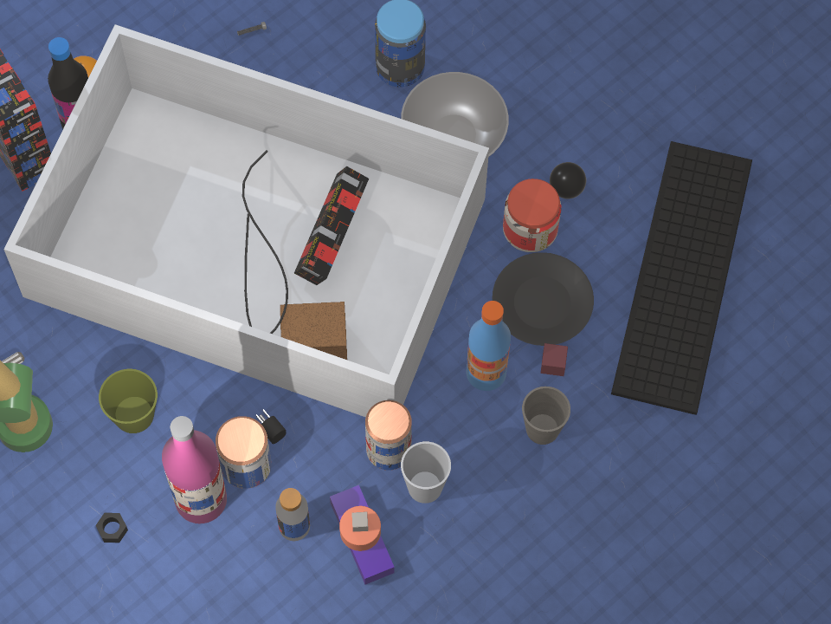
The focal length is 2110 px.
How far away from the viewer does pixel (154, 320) sit (feet)? Number only.
Answer: 10.1
Please estimate how far the bottle at (488, 348) lies from the cube at (554, 360). In feet, please. Number only.
Answer: 0.5
Let me know the depth of pixel (93, 56). In feet, please. Number only.
Answer: 11.0
Tell me how far into the scene the cup at (129, 399) sits, measured from the camera. In feet, please. Number only.
Answer: 10.3
How far apart, point to point, are the cup at (129, 399) and the plate at (544, 298) (feet)? Number only.
Answer: 2.1
is the bottle at (488, 348) closer than 21 ft to the camera
Return a boolean.
Answer: true
